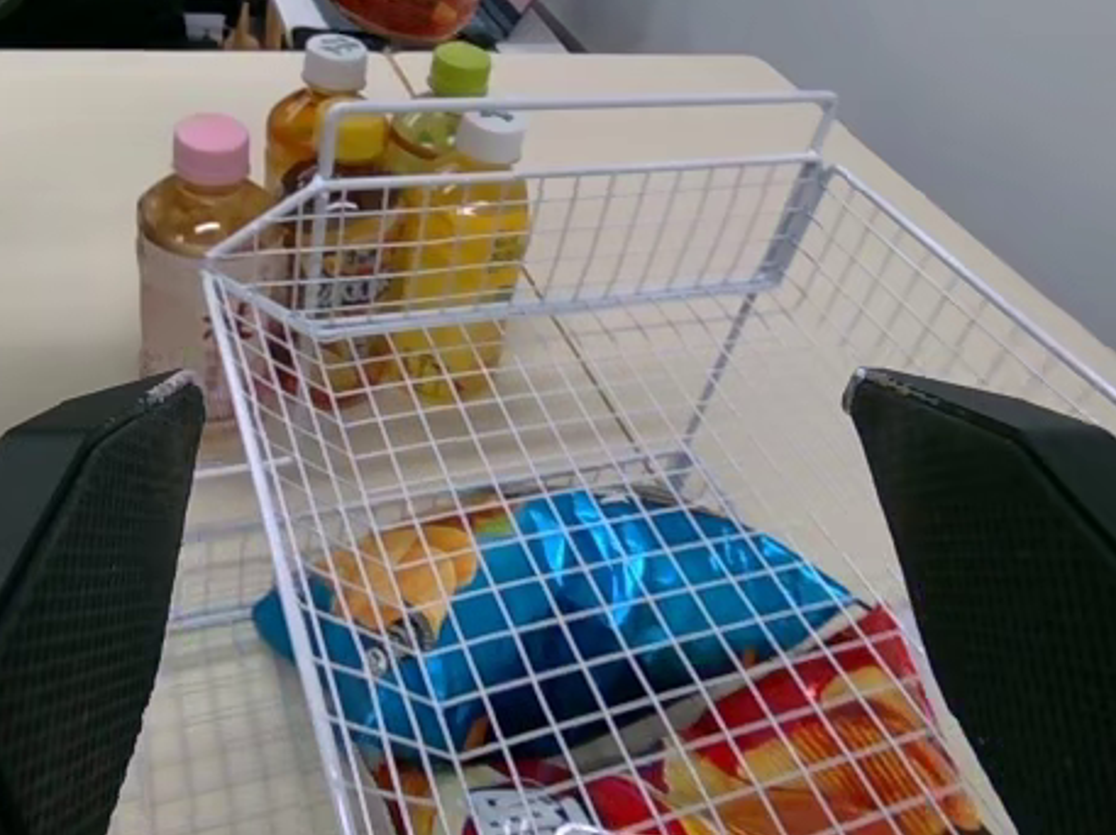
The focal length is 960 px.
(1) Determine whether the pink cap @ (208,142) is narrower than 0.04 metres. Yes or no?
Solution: yes
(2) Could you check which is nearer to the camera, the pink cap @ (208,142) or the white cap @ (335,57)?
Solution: the pink cap
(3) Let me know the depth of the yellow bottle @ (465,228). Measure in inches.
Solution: roughly 16.8 inches
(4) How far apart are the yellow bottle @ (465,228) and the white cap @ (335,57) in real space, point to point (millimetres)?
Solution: roughly 114 millimetres
